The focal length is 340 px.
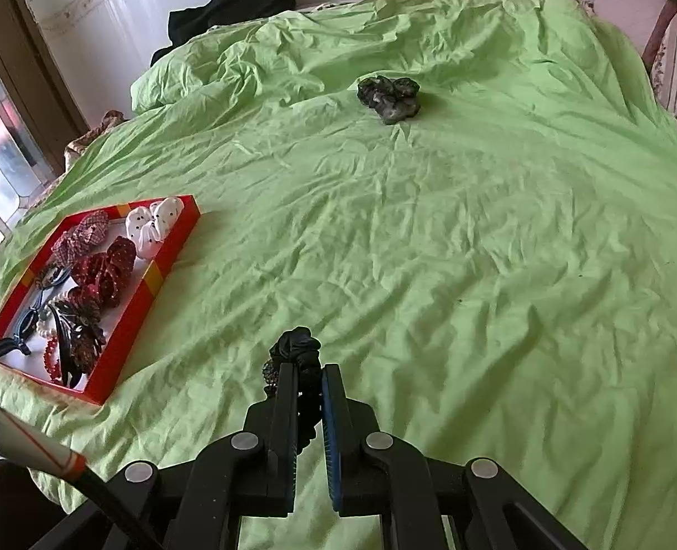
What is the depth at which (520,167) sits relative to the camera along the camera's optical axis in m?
0.355

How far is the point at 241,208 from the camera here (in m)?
0.383

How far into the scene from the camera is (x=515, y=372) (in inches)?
7.99

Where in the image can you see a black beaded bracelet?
[296, 352]

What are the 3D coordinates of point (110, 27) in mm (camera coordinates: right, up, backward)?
(-756, 880, -746)

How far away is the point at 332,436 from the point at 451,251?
240 mm

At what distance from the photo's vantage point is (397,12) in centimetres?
47.9

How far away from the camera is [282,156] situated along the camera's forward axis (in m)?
0.450

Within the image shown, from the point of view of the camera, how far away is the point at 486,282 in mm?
262

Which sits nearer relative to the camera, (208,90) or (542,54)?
(542,54)

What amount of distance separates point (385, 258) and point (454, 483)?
0.241 meters

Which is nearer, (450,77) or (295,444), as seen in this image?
(295,444)

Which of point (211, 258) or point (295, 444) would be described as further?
point (211, 258)

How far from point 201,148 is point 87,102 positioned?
0.965 m

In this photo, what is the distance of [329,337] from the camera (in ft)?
0.826

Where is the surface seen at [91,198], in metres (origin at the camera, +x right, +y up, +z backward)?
(-0.434, 0.141, -0.480)

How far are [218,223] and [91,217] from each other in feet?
0.673

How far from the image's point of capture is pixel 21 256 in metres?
0.402
